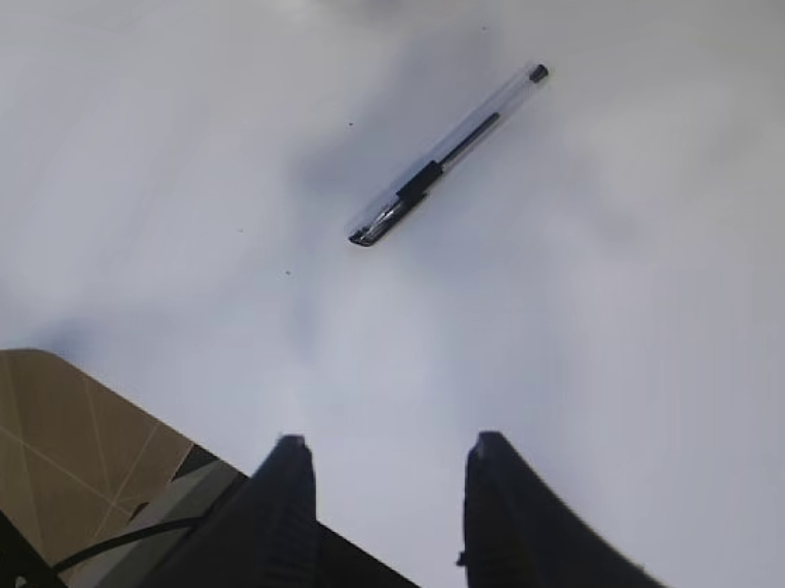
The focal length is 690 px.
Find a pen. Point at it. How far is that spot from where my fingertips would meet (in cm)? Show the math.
Where the fingertips would meet: pixel (384, 455), depth ≈ 12.1 cm
Pen: pixel (475, 129), depth ≈ 40.9 cm
Ahead = object depth − fingertip depth = 40.9 − 12.1 = 28.8 cm
Right of the fingertips ≈ 5.1 cm
Down from the fingertips ≈ -13.3 cm
Straight-line distance = √(ahead² + right² + down²) = √(28.8² + 5.1² + (-13.3)²) = 32.1 cm
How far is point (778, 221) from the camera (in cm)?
37.8
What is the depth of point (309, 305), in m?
0.417
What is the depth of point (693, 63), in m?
0.393
